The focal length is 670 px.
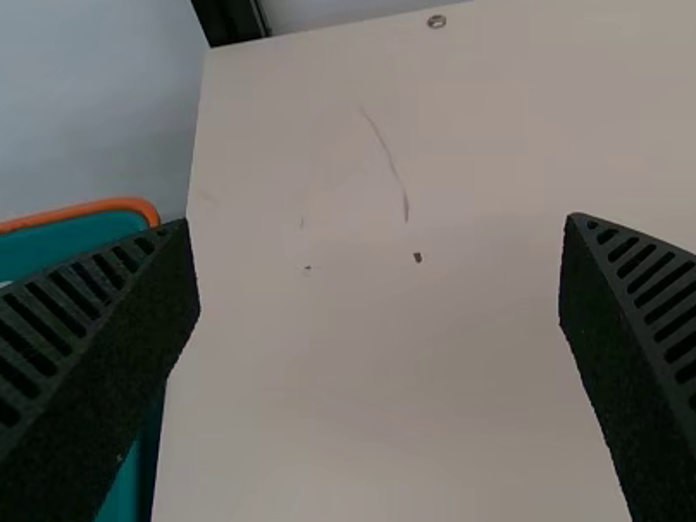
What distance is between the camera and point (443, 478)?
11.09 inches

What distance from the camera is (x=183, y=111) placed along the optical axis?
0.601 meters

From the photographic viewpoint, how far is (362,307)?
0.339 meters

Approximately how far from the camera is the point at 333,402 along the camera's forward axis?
312mm

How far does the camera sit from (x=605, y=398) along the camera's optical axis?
107mm

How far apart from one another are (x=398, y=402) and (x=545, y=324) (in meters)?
0.078

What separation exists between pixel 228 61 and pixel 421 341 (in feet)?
0.899

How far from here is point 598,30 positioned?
0.434m

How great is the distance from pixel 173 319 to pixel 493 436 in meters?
0.195

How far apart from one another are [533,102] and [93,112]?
386 mm

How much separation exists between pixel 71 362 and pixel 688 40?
439mm

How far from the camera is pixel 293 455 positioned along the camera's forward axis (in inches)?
11.86

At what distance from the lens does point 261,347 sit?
0.337 meters

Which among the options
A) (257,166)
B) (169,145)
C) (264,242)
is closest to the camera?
(264,242)

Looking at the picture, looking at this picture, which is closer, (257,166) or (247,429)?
(247,429)

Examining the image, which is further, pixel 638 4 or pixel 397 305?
pixel 638 4

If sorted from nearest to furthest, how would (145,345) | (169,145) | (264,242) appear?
1. (145,345)
2. (264,242)
3. (169,145)

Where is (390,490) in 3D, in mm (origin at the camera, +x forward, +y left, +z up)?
(284, -18, -95)

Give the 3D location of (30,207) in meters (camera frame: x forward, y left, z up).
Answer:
(0.680, 0.306, 0.053)

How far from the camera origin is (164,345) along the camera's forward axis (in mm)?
126

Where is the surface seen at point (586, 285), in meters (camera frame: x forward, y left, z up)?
(0.116, -0.042, -0.004)

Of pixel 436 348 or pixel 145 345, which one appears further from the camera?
pixel 436 348

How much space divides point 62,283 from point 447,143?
0.310 metres
